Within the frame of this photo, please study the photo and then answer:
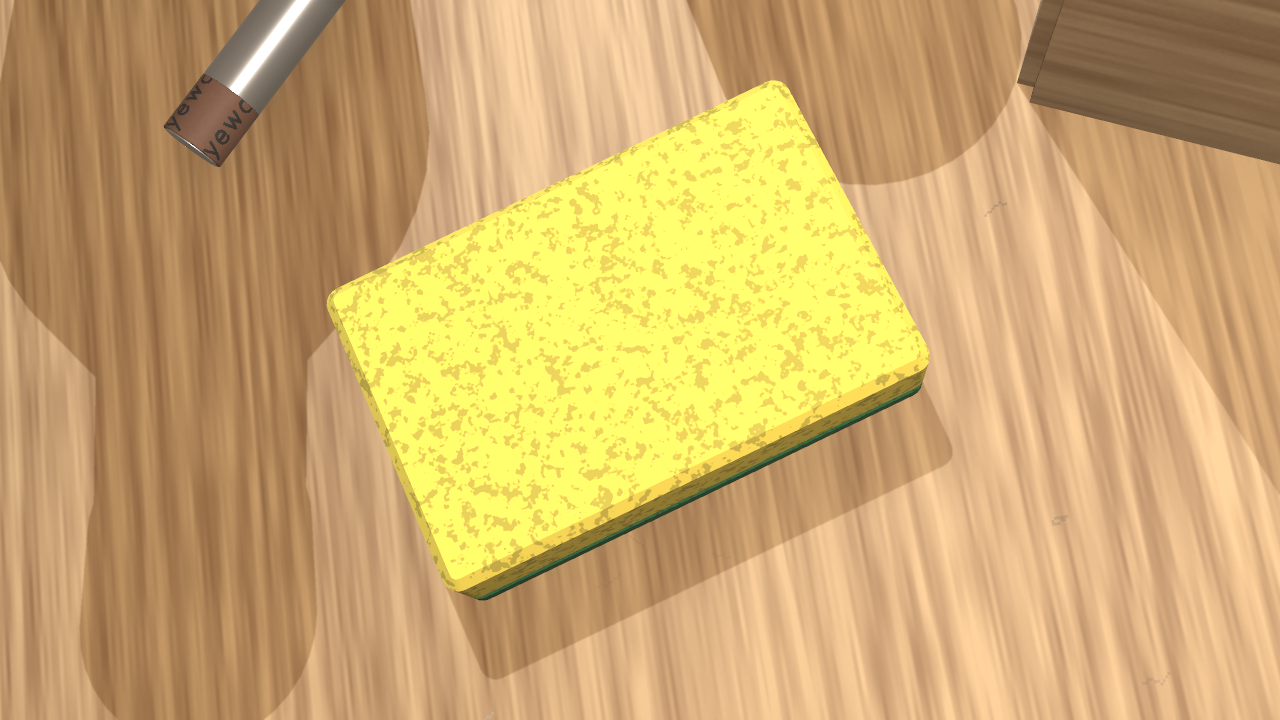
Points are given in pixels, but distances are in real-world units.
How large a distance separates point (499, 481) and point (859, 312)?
7.4 cm

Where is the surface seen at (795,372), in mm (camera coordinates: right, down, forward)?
(29, 2, 280)

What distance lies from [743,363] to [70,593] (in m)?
0.15

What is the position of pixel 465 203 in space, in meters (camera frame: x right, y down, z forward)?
(-0.037, -0.033, 0.322)

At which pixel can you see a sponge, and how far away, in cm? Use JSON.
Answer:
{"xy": [626, 342], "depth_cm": 28.5}

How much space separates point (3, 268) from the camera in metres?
0.33

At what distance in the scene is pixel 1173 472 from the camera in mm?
293

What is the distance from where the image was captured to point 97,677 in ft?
1.01

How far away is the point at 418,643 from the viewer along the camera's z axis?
0.988ft

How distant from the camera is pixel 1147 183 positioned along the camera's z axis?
0.31 metres

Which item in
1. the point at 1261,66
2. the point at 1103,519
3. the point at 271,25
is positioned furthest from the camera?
the point at 271,25

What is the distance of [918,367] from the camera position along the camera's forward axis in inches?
11.00

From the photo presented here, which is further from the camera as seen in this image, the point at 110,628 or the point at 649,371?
the point at 110,628

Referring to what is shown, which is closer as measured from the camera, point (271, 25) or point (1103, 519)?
point (1103, 519)

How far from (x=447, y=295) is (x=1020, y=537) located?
0.394 ft

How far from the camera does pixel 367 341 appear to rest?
11.47 inches

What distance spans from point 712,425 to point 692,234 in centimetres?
3.7

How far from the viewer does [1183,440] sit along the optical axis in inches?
11.57
